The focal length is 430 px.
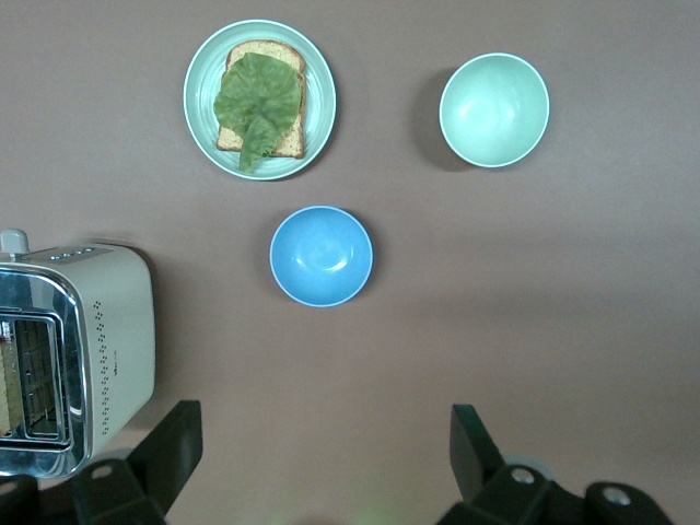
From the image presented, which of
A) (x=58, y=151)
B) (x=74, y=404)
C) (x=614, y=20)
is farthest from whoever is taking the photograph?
(x=58, y=151)

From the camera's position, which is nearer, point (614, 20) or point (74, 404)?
point (74, 404)

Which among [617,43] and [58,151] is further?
[58,151]

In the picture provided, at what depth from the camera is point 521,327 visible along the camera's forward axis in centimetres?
62.5

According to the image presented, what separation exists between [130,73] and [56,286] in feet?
1.01

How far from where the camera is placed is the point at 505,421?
2.145 ft

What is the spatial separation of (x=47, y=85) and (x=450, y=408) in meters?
0.73

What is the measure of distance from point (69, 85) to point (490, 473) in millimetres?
691

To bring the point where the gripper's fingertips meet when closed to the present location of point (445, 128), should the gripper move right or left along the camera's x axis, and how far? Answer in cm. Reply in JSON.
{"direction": "right", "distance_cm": 12.7}

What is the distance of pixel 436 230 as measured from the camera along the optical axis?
1.974 feet

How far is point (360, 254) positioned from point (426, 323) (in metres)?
0.15

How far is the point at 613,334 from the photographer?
623mm

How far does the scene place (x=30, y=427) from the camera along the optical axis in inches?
19.20

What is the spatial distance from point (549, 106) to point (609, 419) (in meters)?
0.48

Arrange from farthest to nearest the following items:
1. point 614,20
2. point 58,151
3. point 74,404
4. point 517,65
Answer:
point 58,151
point 614,20
point 517,65
point 74,404

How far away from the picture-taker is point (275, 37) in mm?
540

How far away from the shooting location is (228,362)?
2.115 ft

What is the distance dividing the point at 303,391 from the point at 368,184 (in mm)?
326

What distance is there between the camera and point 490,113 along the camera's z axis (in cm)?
55.8

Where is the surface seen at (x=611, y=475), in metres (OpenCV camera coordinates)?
(0.411, 0.331, 0.668)

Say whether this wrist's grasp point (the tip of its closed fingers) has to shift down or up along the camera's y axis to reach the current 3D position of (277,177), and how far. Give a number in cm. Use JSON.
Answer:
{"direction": "up", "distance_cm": 18.2}

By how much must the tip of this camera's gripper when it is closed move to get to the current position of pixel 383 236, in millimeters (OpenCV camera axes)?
(53, -106, 442)

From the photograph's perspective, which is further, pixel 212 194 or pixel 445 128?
pixel 212 194

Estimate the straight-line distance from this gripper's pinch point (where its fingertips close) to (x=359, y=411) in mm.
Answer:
517

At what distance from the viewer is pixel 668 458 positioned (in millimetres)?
660

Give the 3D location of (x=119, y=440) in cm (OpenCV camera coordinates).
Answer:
(-37.3, 27.6, 67.1)

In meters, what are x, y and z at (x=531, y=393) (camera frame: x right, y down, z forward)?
(0.271, 0.192, 0.644)
